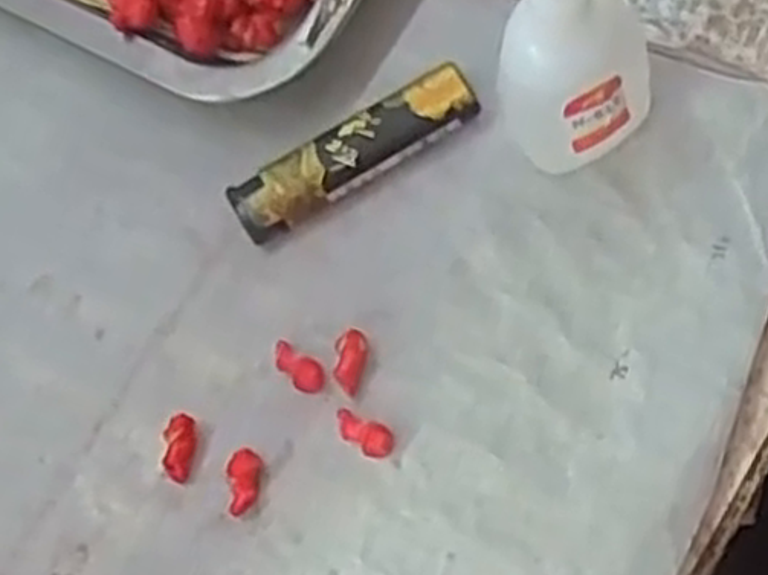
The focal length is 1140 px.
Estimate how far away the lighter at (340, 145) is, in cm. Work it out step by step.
Endpoints: (239, 222), (469, 81)
Real span: about 8.2 cm
Span in pixels = sqrt((469 - 239)^2 + (222 - 81)^2) = 270 px
Depth = focal length * real span / span in pixels = 1140 * 8.2 / 270 = 34.6 cm
